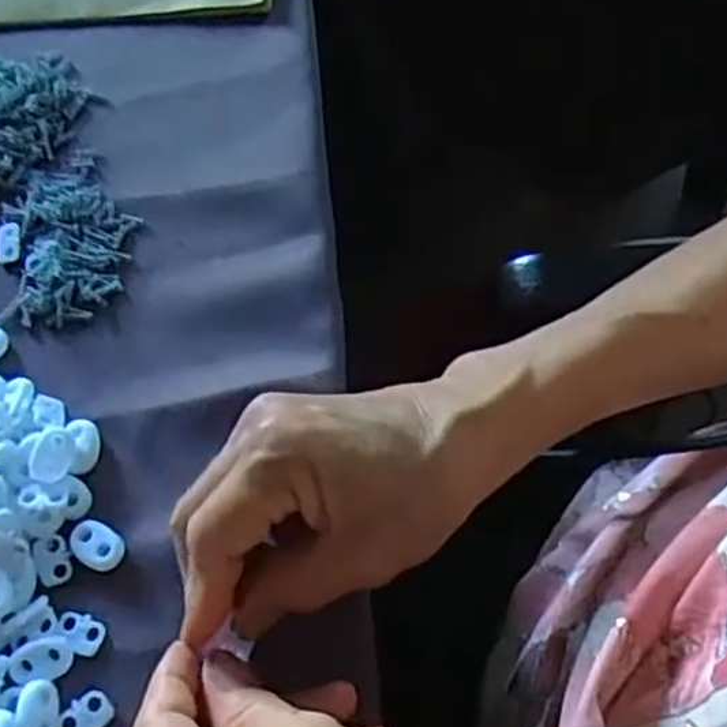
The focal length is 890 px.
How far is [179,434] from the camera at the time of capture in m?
0.358

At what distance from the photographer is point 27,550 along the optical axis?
0.337 meters

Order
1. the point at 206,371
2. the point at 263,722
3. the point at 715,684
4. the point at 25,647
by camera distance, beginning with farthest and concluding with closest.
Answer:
1. the point at 206,371
2. the point at 25,647
3. the point at 263,722
4. the point at 715,684

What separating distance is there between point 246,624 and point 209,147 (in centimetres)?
23.3

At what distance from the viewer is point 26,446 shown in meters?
0.349

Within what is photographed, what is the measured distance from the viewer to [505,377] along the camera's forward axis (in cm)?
30.5

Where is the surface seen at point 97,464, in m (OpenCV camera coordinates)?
(-0.104, 0.040, 0.352)

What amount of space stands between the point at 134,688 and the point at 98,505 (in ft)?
0.235

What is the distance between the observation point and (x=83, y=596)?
0.330m

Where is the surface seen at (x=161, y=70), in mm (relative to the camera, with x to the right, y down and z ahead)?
(-103, -150, 459)

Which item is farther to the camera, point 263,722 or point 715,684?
point 263,722

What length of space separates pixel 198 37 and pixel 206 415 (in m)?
0.223

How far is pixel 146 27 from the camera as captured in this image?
475 millimetres

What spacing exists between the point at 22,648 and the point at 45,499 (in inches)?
2.12

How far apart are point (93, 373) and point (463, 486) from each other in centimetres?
17.2

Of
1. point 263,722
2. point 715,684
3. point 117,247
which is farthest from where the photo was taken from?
point 117,247

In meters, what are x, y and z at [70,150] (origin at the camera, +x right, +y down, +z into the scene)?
(-0.143, -0.103, 0.436)

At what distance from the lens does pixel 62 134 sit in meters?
0.440

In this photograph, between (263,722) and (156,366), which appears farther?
(156,366)

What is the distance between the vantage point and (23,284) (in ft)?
1.306

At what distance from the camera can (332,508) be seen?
27.8cm

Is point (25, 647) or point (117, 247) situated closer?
point (25, 647)

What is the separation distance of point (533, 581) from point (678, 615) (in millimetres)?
118
